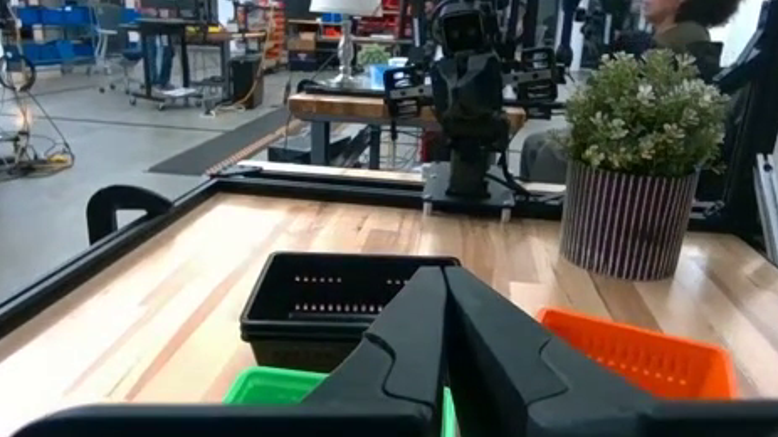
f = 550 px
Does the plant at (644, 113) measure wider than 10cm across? yes
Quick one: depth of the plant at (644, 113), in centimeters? 53cm
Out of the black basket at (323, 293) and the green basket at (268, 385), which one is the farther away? the black basket
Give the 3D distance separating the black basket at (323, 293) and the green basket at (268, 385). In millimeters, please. 148mm
